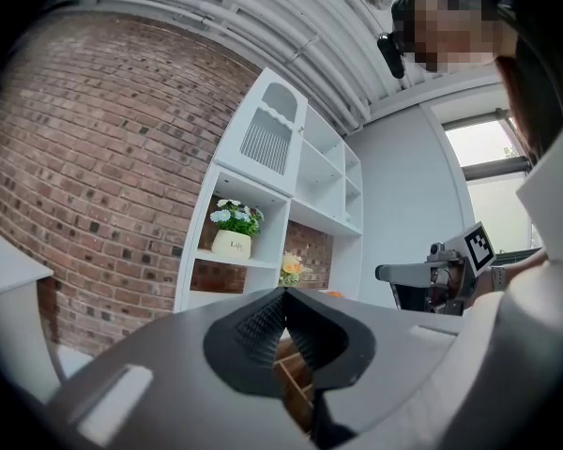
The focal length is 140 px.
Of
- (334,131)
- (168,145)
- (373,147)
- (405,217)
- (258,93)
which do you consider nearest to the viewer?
(258,93)

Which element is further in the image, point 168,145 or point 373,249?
point 373,249

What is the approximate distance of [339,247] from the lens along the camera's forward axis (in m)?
1.064

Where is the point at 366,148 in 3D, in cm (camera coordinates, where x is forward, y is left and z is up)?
(139.3, -100.8, 90.5)

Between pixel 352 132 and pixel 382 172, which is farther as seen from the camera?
pixel 352 132

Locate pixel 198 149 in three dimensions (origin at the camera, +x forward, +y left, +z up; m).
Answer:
(0.603, 0.422, 0.378)

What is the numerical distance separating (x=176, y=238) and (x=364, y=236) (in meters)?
1.412

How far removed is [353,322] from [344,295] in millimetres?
1073

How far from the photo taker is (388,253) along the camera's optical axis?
1.017 metres

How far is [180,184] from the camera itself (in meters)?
0.554

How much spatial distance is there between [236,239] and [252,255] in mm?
163

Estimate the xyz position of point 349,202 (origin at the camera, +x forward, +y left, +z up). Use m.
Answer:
(1.054, -0.544, 0.174)

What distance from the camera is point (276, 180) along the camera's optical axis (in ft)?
1.567

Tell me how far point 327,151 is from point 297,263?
89.0 cm

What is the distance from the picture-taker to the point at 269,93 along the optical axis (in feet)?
1.612

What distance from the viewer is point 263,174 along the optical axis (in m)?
0.447

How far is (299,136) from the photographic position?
0.576 meters

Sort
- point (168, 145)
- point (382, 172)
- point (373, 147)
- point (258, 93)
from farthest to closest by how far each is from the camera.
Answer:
point (373, 147)
point (382, 172)
point (168, 145)
point (258, 93)

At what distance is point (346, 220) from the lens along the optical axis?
942mm

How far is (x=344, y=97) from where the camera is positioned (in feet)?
3.968

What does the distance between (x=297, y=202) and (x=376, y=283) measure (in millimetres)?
1053

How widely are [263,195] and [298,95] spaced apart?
2.136 ft
